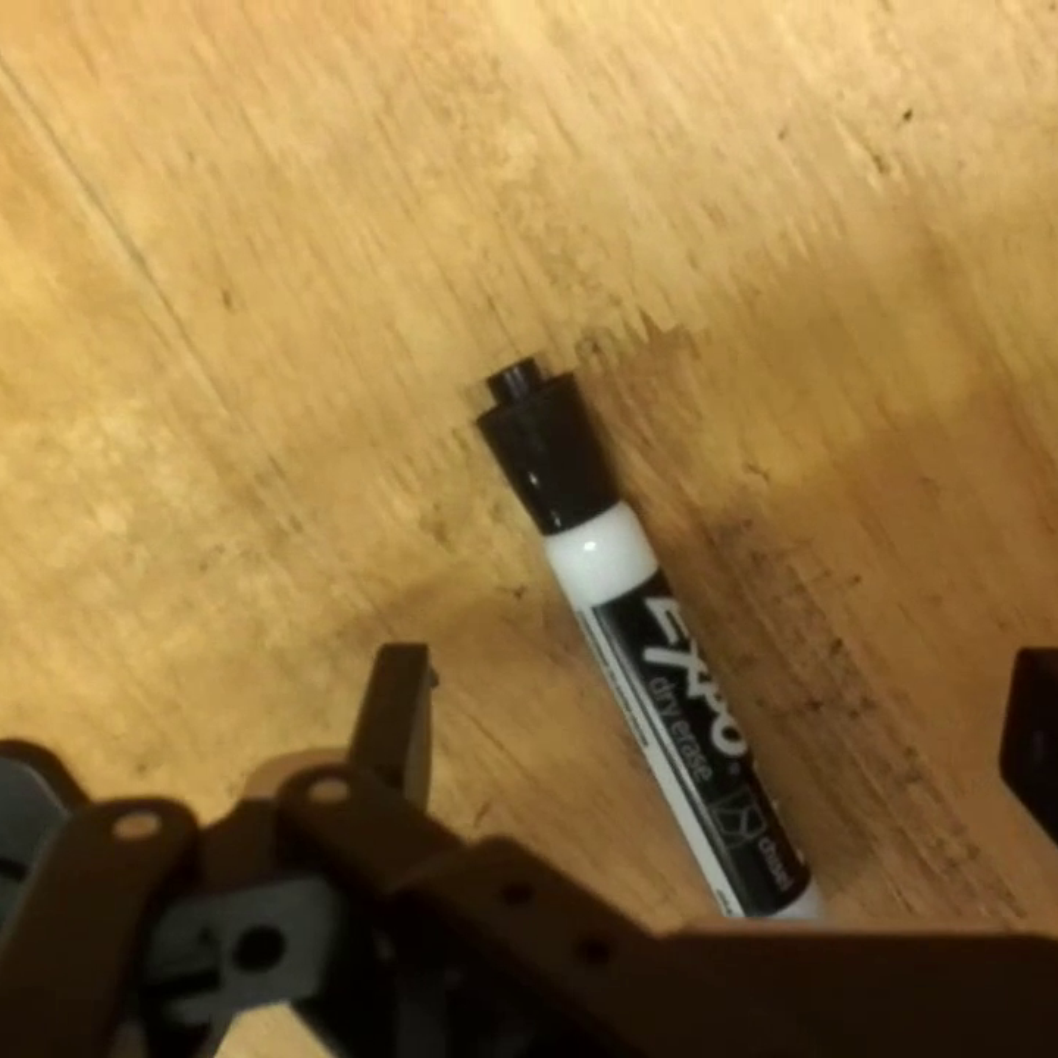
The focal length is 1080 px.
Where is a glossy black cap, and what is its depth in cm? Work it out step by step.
Location: (537, 423)
Opposite edges: (508, 367), (584, 520)
Apparent size = √((584 − 508)² + (520 − 367)²) = 171 px
Physical size ≈ 2.8 cm
Distance = focal length × physical size ÷ apparent size = 1080 × 2.8 ÷ 171 = 17.7 cm
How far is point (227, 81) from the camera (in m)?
0.180
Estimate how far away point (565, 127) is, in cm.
17.9
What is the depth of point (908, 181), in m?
0.178
